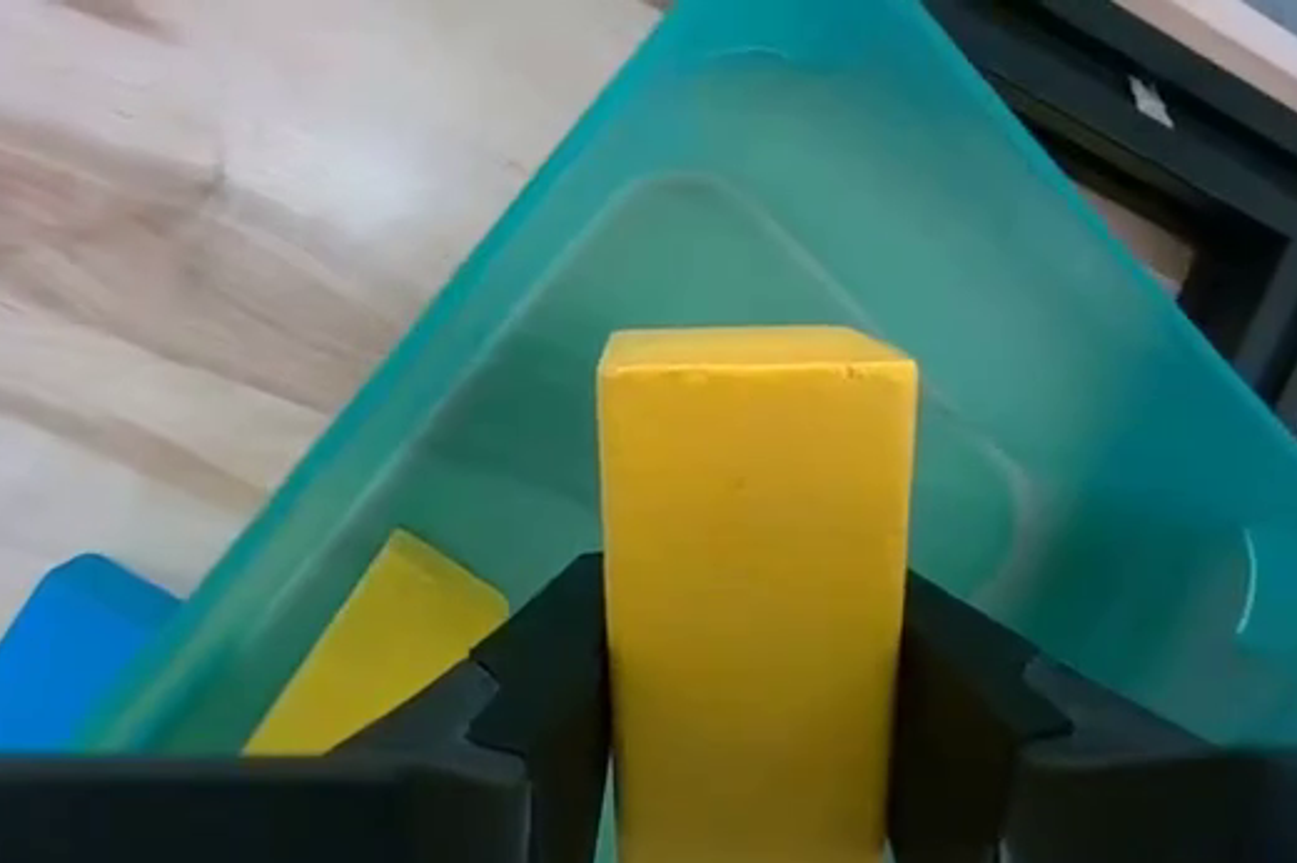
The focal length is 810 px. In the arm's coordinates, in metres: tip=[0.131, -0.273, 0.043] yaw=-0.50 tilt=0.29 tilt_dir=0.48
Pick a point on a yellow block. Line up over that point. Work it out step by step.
Yellow block: at (754, 549)
Where the gripper would land: (720, 591)
Gap right in the picture ≈ -0.005 m (measured parallel to the ground, though from here the point appears right of the landing spot)
Gap up in the picture ≈ 0.013 m
Picture right, in the arm's axes = (cos(yaw), sin(yaw)) = (cos(-0.50), sin(-0.50)) = (0.878, -0.479)
Picture up, in the arm's axes = (-sin(yaw), cos(yaw)) = (0.479, 0.878)
Move = gap right × picture right + gap up × picture up = -0.005 × (0.878, -0.479) + 0.013 × (0.479, 0.878) = (0.002, 0.014) m
New position = tip + move = (0.131, -0.273) + (0.002, 0.014) = (0.133, -0.259) m
Length of the move = √(0.002² + 0.014²) = 0.014 m
Lined up before moving (within 0.02 m)? 0.014 < 0.02, so yes
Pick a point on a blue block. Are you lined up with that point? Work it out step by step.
Blue block: at (43, 659)
Where the gripper would land: (720, 591)
Gap right in the picture ≈ -0.102 m
Gap up in the picture ≈ -0.017 m
Picture right, in the arm's axes = (cos(yaw), sin(yaw)) = (cos(-0.50), sin(-0.50)) = (0.878, -0.479)
Picture up, in the arm's axes = (-sin(yaw), cos(yaw)) = (0.479, 0.878)
Move = gap right × picture right + gap up × picture up = -0.102 × (0.878, -0.479) + (-0.017) × (0.479, 0.878) = (-0.098, 0.034) m
New position = tip + move = (0.131, -0.273) + (-0.098, 0.034) = (0.033, -0.239) m
Length of the move = √((-0.098)² + 0.034²) = 0.104 m
Lined up (within 0.02 m)? 0.104 ≥ 0.02, so no
